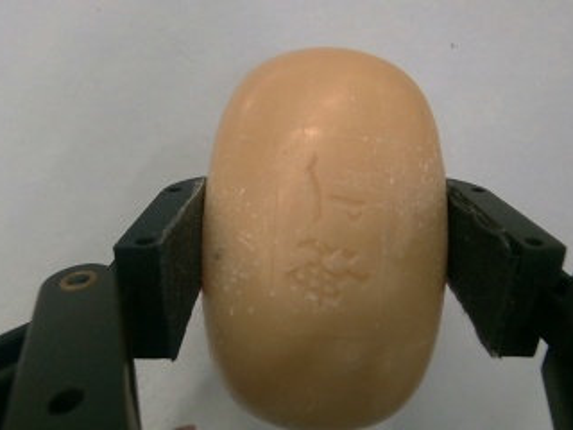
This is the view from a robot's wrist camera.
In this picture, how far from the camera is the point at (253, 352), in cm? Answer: 8.4 centimeters
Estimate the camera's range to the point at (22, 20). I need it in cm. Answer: 16.2 centimeters
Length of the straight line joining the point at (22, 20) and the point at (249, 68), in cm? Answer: 9.6 centimeters
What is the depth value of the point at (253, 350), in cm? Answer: 8.4 centimeters
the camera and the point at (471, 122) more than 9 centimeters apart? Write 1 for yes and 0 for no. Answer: 1
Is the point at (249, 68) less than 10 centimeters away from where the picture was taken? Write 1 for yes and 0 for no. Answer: 0
